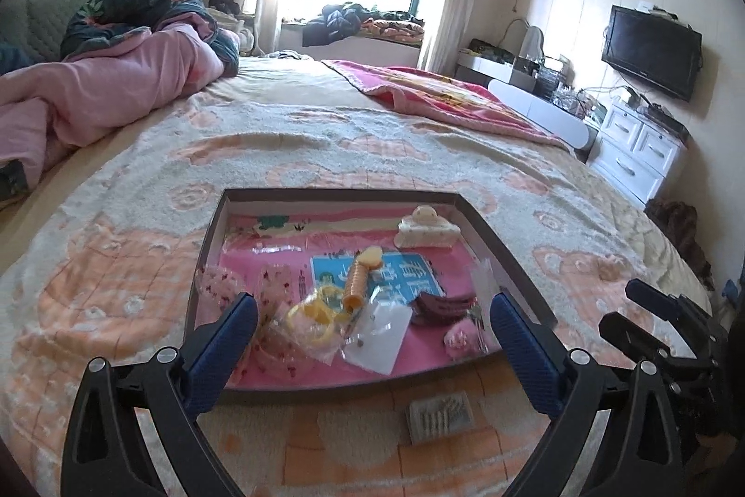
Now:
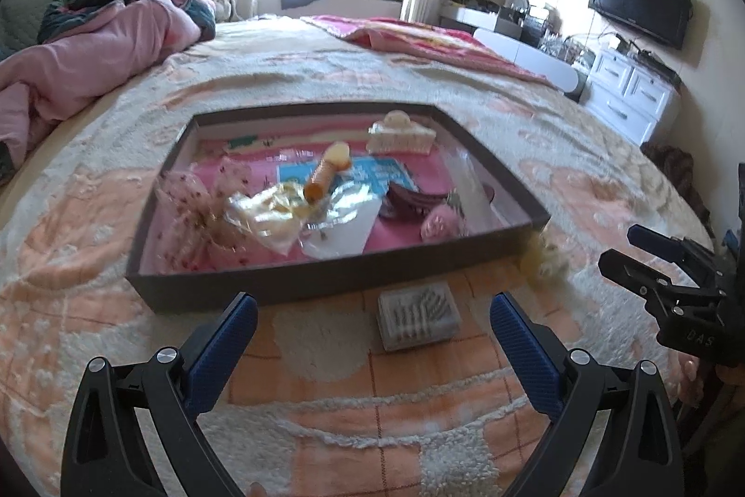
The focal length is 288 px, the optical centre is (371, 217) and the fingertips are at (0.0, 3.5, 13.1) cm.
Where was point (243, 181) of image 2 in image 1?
[284, 285]
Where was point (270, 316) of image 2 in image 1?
[315, 415]
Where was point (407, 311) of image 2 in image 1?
[432, 416]
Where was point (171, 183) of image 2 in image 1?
[211, 277]
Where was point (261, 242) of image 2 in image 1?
[307, 353]
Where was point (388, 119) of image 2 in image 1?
[417, 213]
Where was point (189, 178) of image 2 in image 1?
[231, 276]
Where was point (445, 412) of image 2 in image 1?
[455, 488]
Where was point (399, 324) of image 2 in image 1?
[426, 427]
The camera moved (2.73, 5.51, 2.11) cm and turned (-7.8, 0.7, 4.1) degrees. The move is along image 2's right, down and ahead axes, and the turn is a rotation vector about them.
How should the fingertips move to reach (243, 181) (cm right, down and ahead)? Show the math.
Same point in image 1: (284, 285)
Lens distortion: too large to triangulate
Depth by eye ≈ 19.9 cm
Right of the camera ≈ -9.6 cm
Down from the camera ≈ -2.7 cm
Offset = (right, down, depth) - fingertips = (-9.6, -2.7, 19.9) - (0.0, 3.5, 13.1) = (-9.6, -6.2, 6.8) cm
Between the fingers? no
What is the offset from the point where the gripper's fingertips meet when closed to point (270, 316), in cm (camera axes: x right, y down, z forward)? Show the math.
Same point in image 1: (315, 415)
Lens distortion: large, but it mostly cancels out here
Without the rotation = (315, 415) rotated by (7.8, -0.7, -4.1) degrees = (328, 365)
Disparity in x = 328 - 270 = 58 px
Pixels from centre = 328 - 371 = -43 px
Depth = (focal length * move right - pixels from centre * move ahead) / disparity = (288 * 2.73 - (-43) * 2.11) / 58 = (786.24 - (-90.73)) / 58 = 876.97 / 58 = 15.1 cm
Right of the camera ≈ -5.8 cm
Down from the camera ≈ 5.6 cm
Offset = (right, down, depth) - fingertips = (-5.8, 5.6, 15.1) - (0.0, 3.5, 13.1) = (-5.8, 2.1, 2.0) cm
Between the fingers? no
